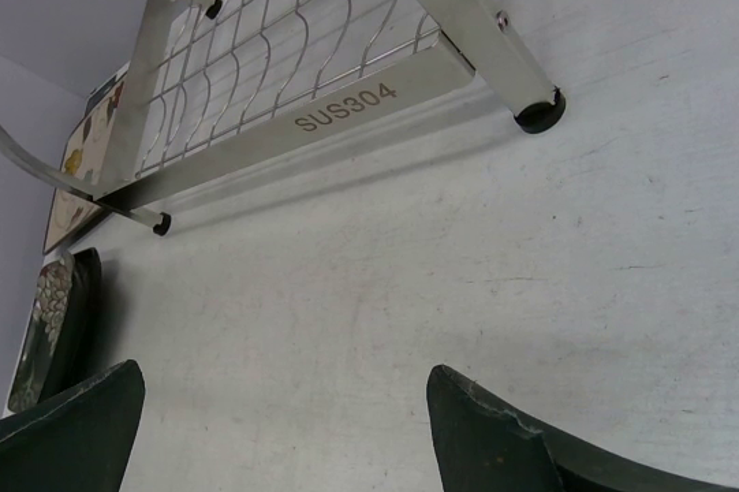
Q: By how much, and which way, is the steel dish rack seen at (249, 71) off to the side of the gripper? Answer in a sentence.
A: Lining my fingers up with the steel dish rack seen at (249, 71) takes a sideways move of 4.9 centimetres left.
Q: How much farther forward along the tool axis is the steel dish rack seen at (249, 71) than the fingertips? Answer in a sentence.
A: Counting only the direction the gripper points, the steel dish rack seen at (249, 71) is ahead of the jaw tips by 40.7 centimetres.
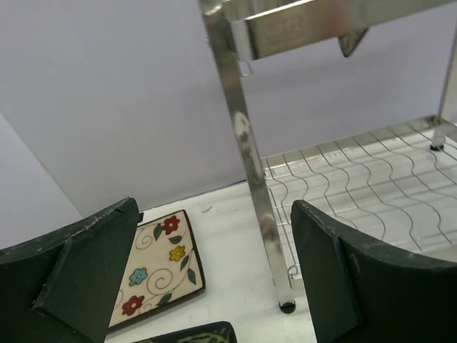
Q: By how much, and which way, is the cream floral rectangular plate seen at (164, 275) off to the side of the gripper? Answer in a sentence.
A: Lining my fingers up with the cream floral rectangular plate seen at (164, 275) takes a sideways move of 9.8 centimetres left.
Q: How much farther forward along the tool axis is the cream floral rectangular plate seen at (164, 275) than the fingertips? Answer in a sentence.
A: Counting only the direction the gripper points, the cream floral rectangular plate seen at (164, 275) is ahead of the jaw tips by 9.1 centimetres.
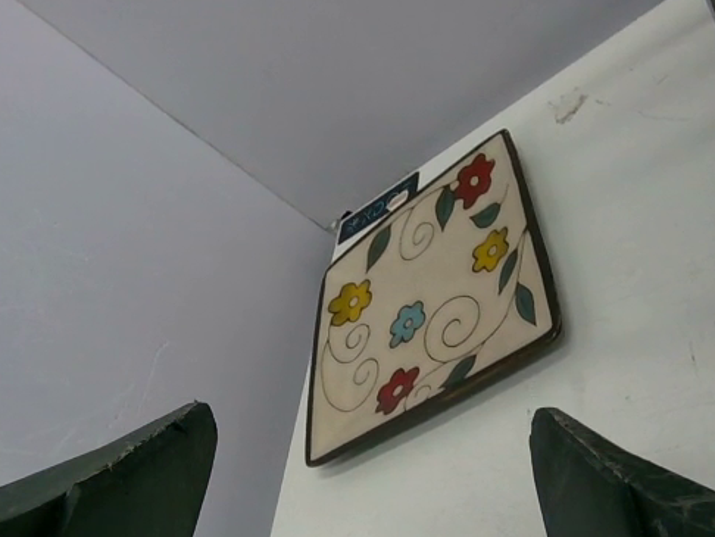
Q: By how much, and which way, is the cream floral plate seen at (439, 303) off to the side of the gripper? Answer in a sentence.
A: Lining my fingers up with the cream floral plate seen at (439, 303) takes a sideways move of 3.8 centimetres right.
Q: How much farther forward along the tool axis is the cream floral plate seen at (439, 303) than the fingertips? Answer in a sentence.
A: Counting only the direction the gripper points, the cream floral plate seen at (439, 303) is ahead of the jaw tips by 20.2 centimetres.
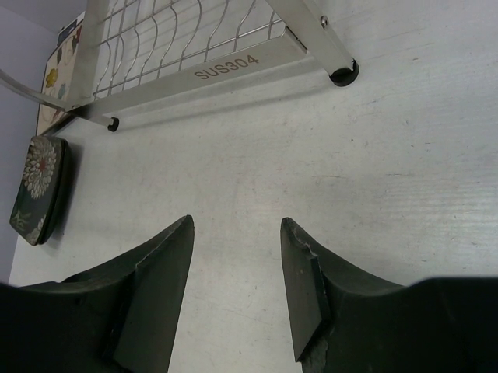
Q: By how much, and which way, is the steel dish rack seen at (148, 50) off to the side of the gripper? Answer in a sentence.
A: Lining my fingers up with the steel dish rack seen at (148, 50) takes a sideways move of 14.9 centimetres left.
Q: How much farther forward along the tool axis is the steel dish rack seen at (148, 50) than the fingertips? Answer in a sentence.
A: Counting only the direction the gripper points, the steel dish rack seen at (148, 50) is ahead of the jaw tips by 37.0 centimetres.
